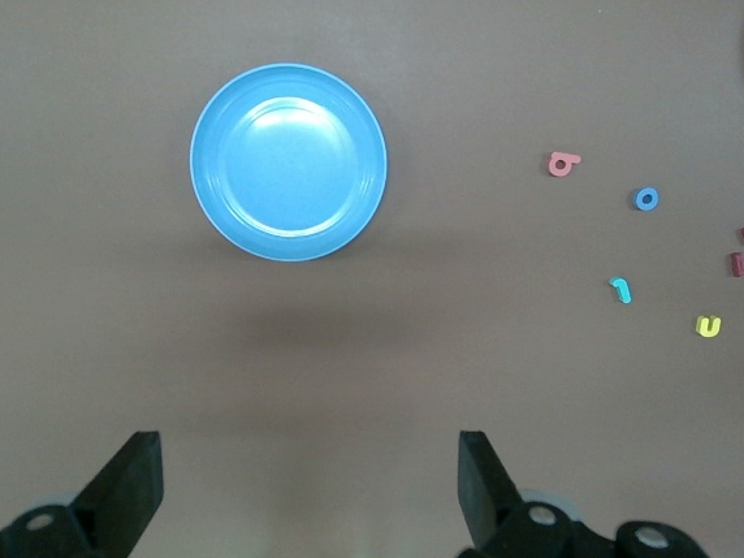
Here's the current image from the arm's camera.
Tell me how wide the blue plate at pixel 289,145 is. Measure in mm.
Roughly 197 millimetres.
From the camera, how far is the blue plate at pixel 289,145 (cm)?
That's 51.9 centimetres.
